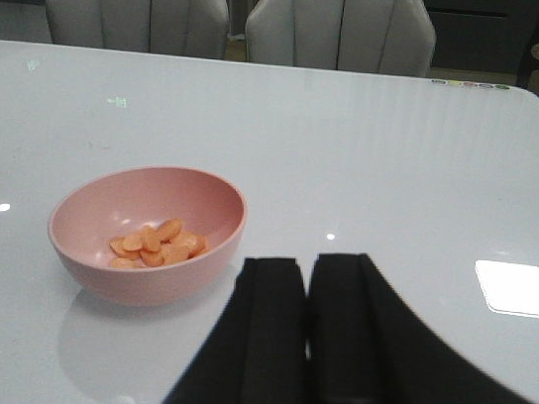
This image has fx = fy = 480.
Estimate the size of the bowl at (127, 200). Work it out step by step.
Real size ≈ 13.0 cm
Edges: (50, 236), (240, 236)
Apparent size = 240 − 50 = 190 px
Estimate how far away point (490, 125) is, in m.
0.713
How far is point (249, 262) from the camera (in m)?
0.117
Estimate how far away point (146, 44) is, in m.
1.374
